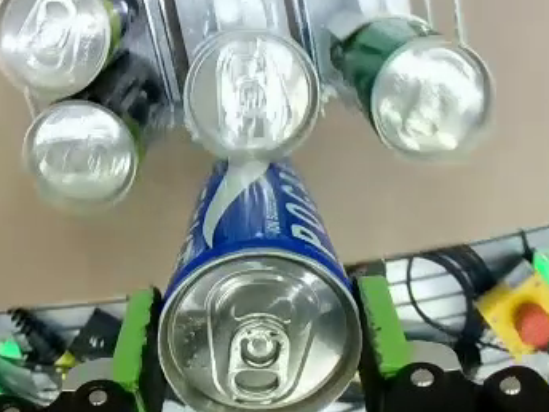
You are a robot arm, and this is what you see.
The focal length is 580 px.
Is the silver-topped can at (251, 95) the wrong answer to 'which is more to the right in this image, the silver-topped can at (251, 95) or the green can at (426, 91)?'
=> Yes
Split the photo with one vertical cut so the green can at (426, 91) and the silver-topped can at (251, 95) land in different parts: is the silver-topped can at (251, 95) in the right or left part?
=> Left
